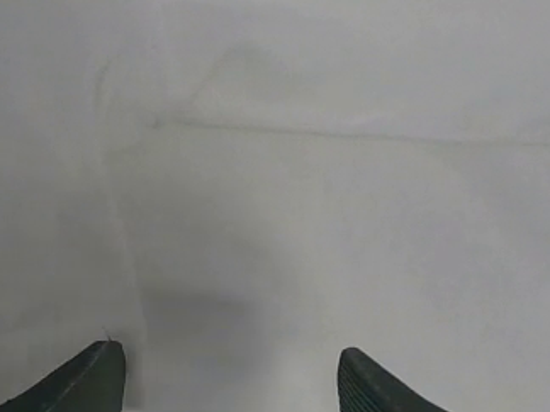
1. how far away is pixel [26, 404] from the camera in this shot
9.9 cm
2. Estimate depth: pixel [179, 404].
16.9 cm
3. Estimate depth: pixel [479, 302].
19.7 cm
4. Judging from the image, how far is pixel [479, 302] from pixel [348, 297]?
4.3 cm
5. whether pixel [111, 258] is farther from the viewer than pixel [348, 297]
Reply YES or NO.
NO
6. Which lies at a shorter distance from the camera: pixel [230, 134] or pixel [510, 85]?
pixel [230, 134]
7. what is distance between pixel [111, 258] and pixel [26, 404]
5.8 cm
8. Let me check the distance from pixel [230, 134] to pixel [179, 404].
7.1 cm
